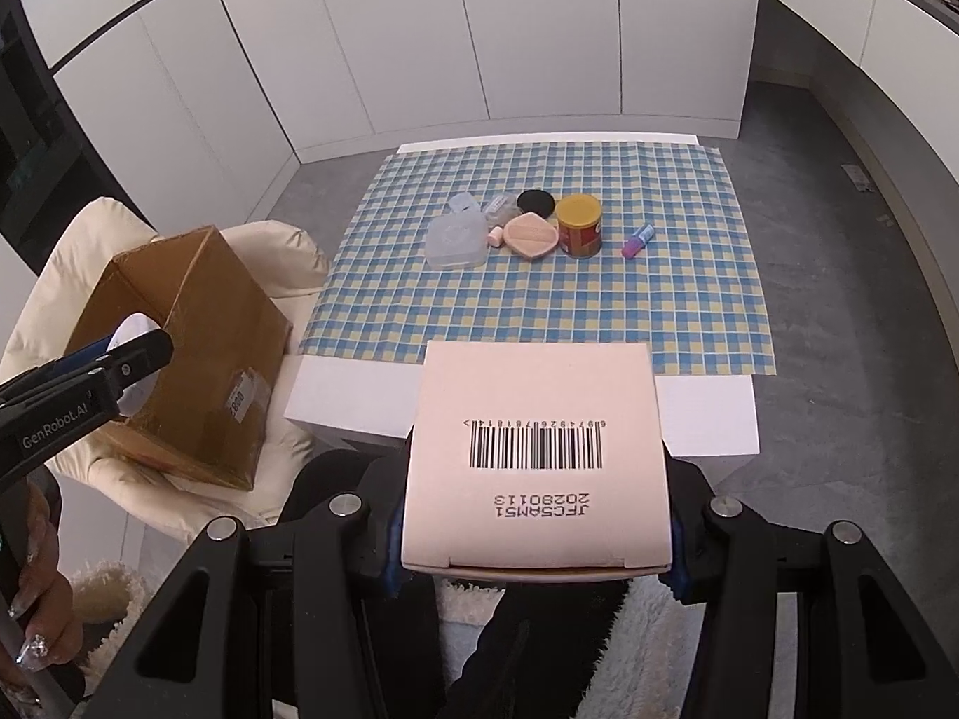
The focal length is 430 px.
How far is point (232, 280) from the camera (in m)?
0.458
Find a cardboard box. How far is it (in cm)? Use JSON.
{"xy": [538, 453], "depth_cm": 8.3}
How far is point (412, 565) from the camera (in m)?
0.069
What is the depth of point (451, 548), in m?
0.071
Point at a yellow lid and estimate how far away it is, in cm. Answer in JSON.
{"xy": [581, 209], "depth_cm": 50.7}
